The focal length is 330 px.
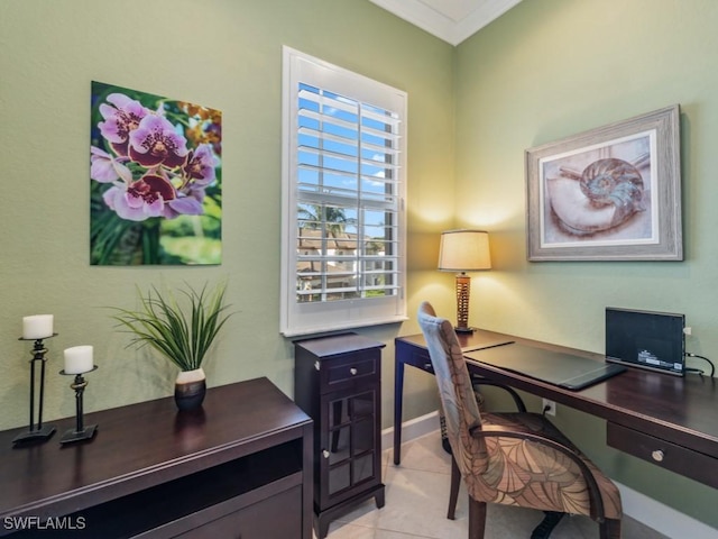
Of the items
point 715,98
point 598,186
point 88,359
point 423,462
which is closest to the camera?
point 88,359

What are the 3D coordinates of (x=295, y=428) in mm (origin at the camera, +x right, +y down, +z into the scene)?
(-232, 582, 1206)

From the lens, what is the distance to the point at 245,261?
1660mm

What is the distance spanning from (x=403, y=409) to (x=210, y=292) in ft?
4.89

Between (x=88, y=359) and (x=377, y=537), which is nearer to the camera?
(x=88, y=359)

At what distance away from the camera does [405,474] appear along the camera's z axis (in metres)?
1.94

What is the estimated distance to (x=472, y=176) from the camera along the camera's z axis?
7.91ft

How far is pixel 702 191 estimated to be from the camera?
1.42 metres

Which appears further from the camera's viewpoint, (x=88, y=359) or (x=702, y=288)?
(x=702, y=288)

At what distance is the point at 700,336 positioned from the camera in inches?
56.6

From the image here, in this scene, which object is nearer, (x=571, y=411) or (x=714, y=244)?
(x=714, y=244)

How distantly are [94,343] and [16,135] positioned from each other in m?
0.81

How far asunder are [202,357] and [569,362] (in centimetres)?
171

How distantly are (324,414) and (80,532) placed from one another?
2.87ft

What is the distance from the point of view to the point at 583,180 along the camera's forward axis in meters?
1.79

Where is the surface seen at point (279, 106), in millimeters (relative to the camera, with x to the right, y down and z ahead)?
(-418, -862, 1738)

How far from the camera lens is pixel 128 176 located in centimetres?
137

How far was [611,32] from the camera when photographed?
1697mm

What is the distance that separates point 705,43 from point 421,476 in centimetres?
251

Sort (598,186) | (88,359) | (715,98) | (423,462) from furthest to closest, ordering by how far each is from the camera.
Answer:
(423,462)
(598,186)
(715,98)
(88,359)

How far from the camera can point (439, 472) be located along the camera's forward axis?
6.45 feet

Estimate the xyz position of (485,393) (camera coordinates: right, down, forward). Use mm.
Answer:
(919, 903, 2398)

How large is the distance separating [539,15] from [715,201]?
147 cm
